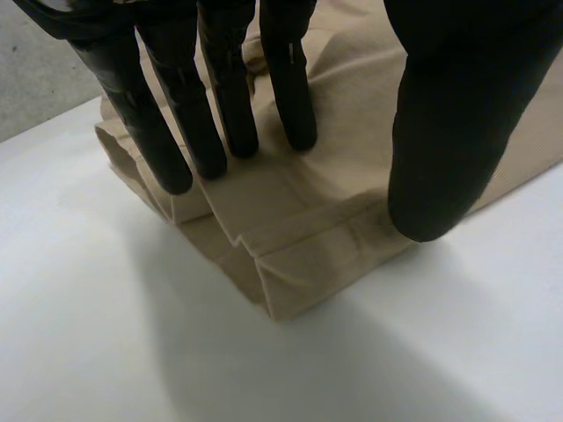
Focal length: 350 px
the spot at (x=34, y=105) camera range (inches)	20.4
depth of the spot at (x=64, y=90) (inches)	20.9
camera depth of the spot at (x=7, y=95) (inches)	19.6
spatial distance the spot at (x=34, y=105) to the spot at (x=42, y=63) (inches)	2.4
